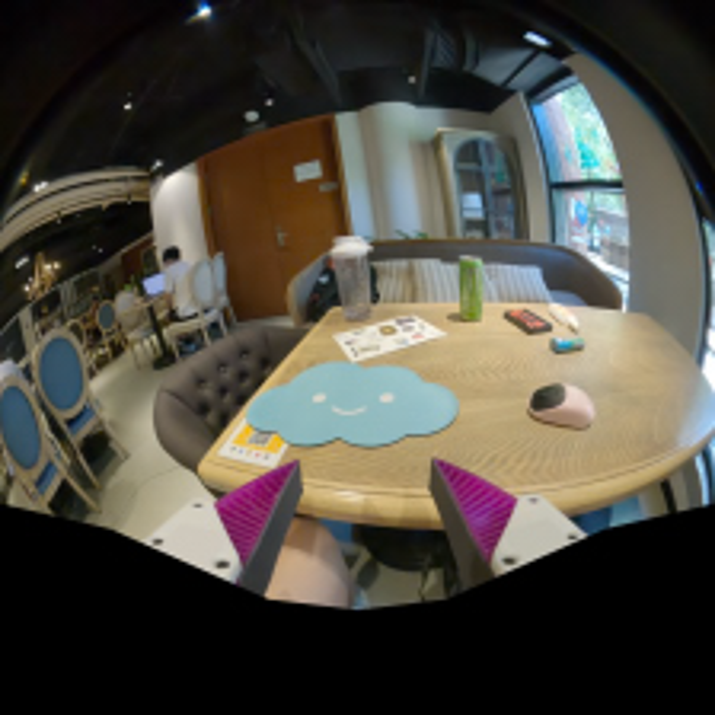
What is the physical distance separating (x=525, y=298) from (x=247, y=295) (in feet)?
10.387

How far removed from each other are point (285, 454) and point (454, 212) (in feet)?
8.703

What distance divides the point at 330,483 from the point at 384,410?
138 millimetres

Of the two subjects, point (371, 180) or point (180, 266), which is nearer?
point (180, 266)

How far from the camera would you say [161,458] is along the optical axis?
128.9 cm

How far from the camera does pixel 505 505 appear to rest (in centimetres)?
9.1

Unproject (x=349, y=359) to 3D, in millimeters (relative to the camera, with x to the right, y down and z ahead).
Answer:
(-17, 4, 549)

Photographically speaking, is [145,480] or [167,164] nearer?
[145,480]

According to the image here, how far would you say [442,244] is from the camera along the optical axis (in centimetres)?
153.1

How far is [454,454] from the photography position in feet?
0.978

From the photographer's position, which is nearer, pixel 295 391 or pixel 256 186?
pixel 295 391

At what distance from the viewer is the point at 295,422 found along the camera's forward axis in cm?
39.1

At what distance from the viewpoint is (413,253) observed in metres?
1.598

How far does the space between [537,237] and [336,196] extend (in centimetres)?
219.9

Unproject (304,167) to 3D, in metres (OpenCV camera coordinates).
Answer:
(-0.615, -2.189, 2.645)

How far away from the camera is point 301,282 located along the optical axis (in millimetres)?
1486

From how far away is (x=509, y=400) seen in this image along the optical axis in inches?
14.27

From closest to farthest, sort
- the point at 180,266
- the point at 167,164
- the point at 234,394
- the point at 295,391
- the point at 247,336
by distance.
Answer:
the point at 295,391 < the point at 234,394 < the point at 247,336 < the point at 180,266 < the point at 167,164

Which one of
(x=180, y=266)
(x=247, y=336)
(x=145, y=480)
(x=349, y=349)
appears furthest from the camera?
(x=180, y=266)

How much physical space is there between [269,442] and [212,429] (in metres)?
0.448

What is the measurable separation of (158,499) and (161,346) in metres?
2.023

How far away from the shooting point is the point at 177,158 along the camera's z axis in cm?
242.3

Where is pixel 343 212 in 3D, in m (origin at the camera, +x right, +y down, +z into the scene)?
(-0.168, -1.640, 2.872)
